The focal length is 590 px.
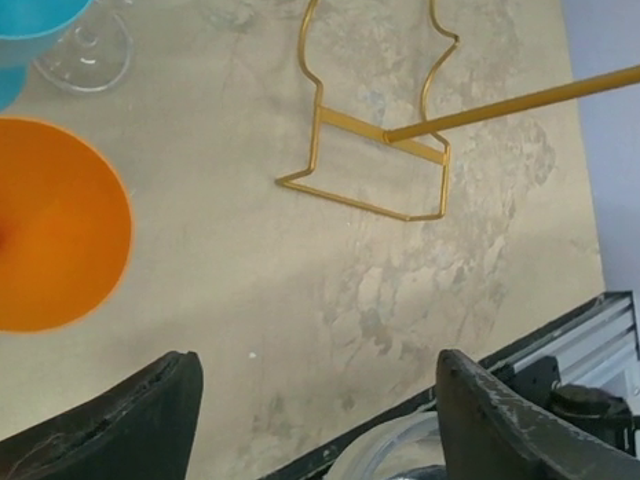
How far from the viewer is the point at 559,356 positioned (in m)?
0.692

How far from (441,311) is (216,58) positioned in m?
0.318

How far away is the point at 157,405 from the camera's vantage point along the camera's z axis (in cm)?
11.3

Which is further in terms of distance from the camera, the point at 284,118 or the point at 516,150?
the point at 516,150

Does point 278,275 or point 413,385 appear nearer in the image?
point 278,275

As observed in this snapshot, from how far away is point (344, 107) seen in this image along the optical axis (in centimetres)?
53.1

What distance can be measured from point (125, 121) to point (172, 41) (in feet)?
0.235

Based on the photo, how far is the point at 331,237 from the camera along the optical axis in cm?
51.6

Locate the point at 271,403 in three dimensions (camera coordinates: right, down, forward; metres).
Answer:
(-0.038, 0.132, 0.474)

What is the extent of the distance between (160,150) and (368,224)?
0.650 feet

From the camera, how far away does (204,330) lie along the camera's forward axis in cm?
44.3

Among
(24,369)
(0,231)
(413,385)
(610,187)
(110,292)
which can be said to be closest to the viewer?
(110,292)

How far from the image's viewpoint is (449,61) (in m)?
0.613

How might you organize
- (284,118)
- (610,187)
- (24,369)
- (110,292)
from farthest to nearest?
(610,187)
(284,118)
(24,369)
(110,292)

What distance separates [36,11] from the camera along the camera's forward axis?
0.297 m

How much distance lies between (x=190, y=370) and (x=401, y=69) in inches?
19.24

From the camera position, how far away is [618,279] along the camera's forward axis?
788mm

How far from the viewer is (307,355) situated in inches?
19.52

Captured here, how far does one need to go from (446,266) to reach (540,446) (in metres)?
0.526

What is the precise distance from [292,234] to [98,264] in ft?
0.794

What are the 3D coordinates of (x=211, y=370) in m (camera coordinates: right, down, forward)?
(-0.081, 0.099, 0.446)

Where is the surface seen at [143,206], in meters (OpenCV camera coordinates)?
(-0.123, -0.023, 0.423)

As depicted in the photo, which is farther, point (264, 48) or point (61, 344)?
point (264, 48)
